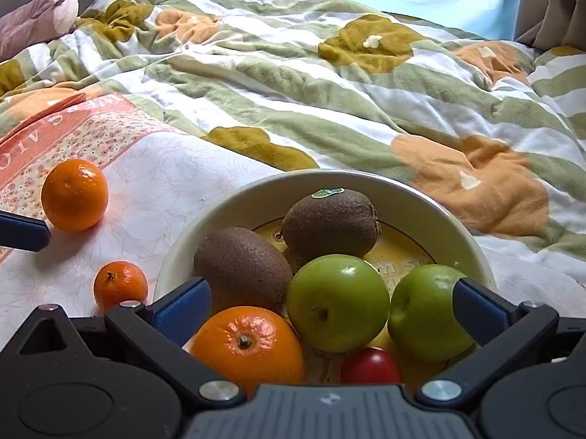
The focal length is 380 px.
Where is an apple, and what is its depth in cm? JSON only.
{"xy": [338, 301], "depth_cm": 18.1}
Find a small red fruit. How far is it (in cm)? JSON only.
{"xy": [369, 366], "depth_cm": 17.6}
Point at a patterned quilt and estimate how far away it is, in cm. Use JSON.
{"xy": [532, 146], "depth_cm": 61.9}
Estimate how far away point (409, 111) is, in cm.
70.9
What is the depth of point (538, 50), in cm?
98.3
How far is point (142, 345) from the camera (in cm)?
6.9
